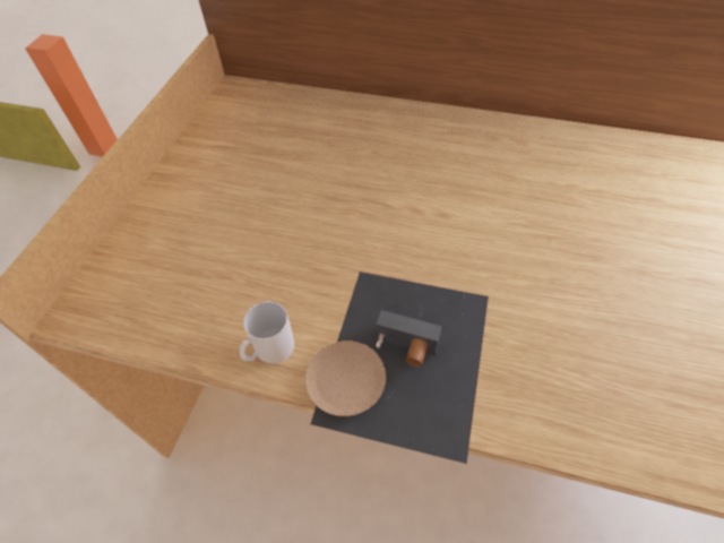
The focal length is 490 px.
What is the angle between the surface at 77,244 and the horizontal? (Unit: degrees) 90
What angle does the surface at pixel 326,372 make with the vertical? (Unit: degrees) 90
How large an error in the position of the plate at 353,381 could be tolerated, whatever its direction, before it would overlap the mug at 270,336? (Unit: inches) 2.1
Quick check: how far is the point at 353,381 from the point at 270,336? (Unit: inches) 8.5
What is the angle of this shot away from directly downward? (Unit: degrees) 36
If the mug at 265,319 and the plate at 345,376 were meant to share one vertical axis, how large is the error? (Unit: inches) 7.0
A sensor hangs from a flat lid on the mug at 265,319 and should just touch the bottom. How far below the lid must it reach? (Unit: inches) 4.2
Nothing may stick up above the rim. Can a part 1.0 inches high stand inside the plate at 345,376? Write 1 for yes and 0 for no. 0
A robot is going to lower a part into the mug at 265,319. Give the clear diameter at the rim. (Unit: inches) 3.4
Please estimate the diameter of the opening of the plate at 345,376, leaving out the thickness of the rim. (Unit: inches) 6.5
